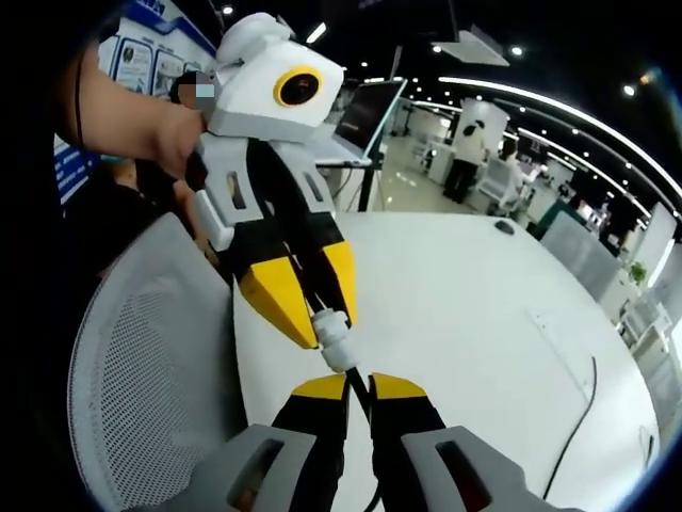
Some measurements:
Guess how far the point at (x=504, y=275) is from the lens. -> Its depth is about 51.8 centimeters.
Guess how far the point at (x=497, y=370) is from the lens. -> Its depth is about 29.0 centimeters.
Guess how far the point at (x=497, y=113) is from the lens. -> Its depth is about 383.6 centimeters.
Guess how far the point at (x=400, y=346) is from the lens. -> Its depth is about 31.5 centimeters.
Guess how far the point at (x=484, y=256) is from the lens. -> Its depth is about 57.3 centimeters.
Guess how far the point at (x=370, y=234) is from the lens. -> Its depth is about 54.7 centimeters.
